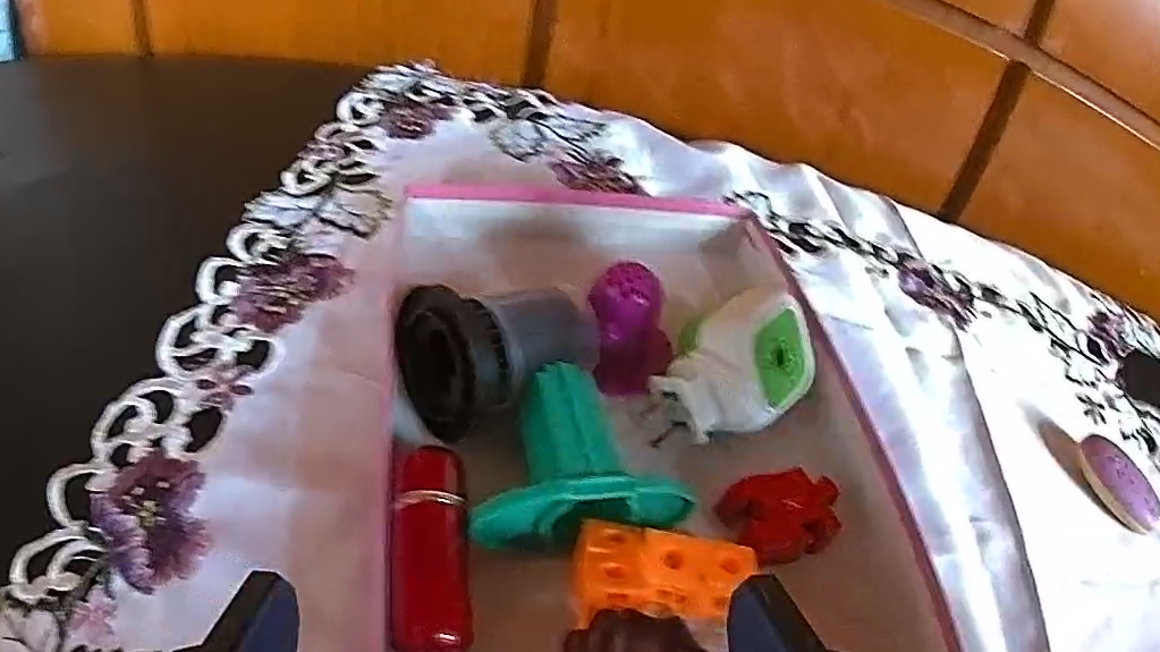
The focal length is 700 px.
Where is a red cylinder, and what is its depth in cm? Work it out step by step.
Position in the image: (429, 557)
Edges: (386, 554), (468, 550)
Span in pixels = √((468 − 386)² + (554 − 550)²) = 82 px
Real span ≈ 2.6 cm
Depth = focal length × real span ÷ span in pixels = 700 × 2.6 ÷ 82 = 22.2 cm
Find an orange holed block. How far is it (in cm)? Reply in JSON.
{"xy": [659, 562], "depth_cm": 21.4}
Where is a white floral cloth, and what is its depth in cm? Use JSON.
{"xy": [1027, 339], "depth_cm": 38.5}
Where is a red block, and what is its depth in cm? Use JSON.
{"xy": [780, 515], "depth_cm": 24.0}
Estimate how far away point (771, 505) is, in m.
0.242
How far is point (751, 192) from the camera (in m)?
0.434
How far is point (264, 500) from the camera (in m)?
0.243
